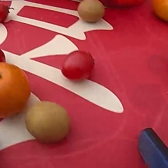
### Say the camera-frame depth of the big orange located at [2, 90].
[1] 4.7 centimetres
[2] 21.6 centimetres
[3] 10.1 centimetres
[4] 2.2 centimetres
[3] 10.1 centimetres

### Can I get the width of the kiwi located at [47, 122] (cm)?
2.7 centimetres

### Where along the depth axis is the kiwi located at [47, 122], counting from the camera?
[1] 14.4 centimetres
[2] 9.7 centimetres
[2] 9.7 centimetres

